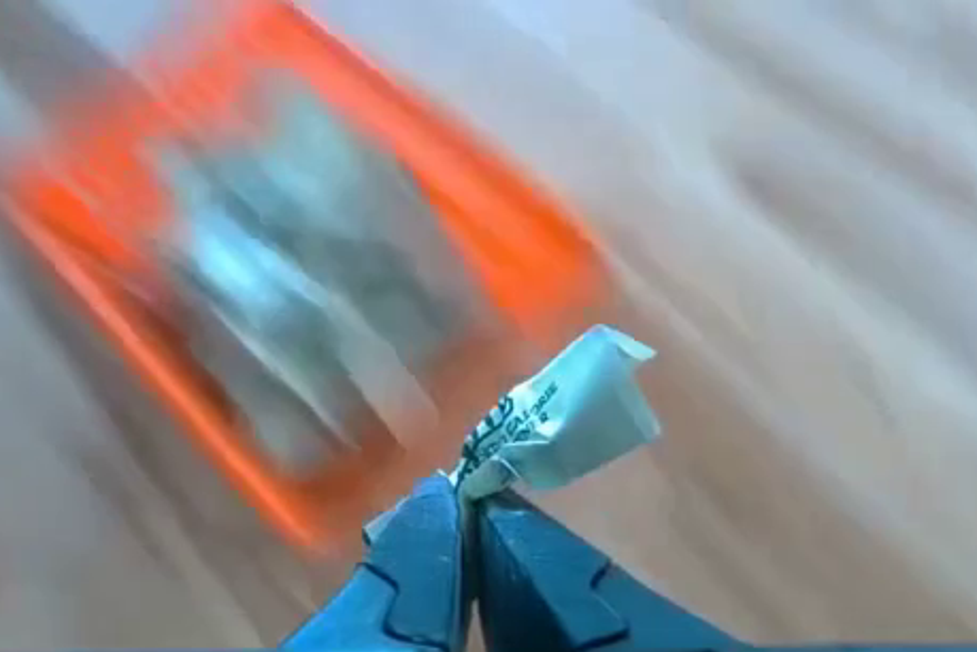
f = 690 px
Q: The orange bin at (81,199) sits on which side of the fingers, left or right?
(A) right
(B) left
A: B
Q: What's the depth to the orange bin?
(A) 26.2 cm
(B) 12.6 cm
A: A
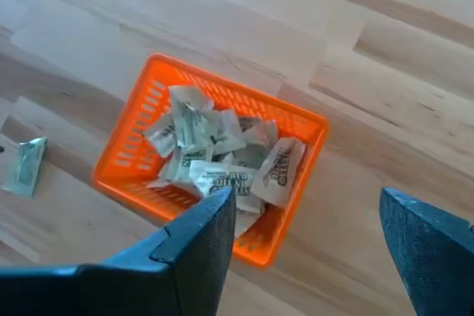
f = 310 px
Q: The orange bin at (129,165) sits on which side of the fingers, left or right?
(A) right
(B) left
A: B
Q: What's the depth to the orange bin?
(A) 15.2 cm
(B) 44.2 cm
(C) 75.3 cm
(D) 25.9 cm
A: D
